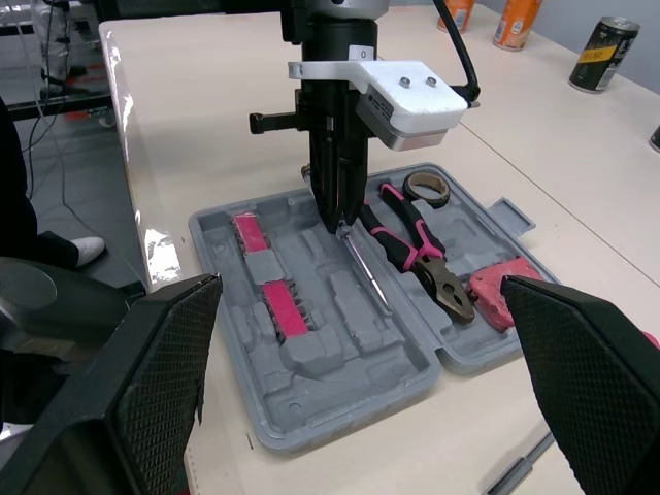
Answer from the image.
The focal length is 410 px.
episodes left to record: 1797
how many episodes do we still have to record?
there are 1797 episodes left to record.

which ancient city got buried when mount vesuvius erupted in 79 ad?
pompeii

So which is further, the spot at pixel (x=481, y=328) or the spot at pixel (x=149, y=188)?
The spot at pixel (x=149, y=188).

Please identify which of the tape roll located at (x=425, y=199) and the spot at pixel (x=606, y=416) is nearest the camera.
The spot at pixel (x=606, y=416).

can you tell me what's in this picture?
a black robot gripper is over an open grey case on a pale table, with pink and black pliers and other tools inside, and some drink cans stand in the background.

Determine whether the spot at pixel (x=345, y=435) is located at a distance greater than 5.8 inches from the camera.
Yes.

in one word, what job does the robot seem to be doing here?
packing

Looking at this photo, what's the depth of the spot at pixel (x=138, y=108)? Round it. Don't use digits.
Nineteen inches.

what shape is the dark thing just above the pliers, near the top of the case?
a round ring

